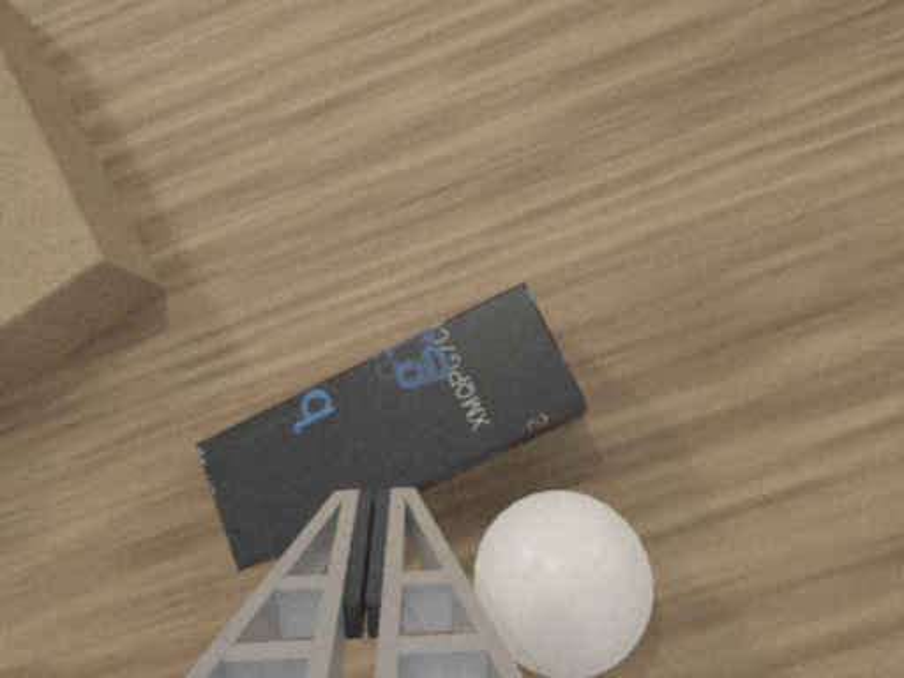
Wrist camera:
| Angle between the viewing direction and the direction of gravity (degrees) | 15 |
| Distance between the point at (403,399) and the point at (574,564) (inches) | 2.0 |
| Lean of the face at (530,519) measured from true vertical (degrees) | 37 |
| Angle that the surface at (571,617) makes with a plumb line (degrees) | 79 |
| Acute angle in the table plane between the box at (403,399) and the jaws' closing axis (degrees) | 23 |
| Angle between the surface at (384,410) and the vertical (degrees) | 90 |
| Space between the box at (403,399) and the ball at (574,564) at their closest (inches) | 0.5 |
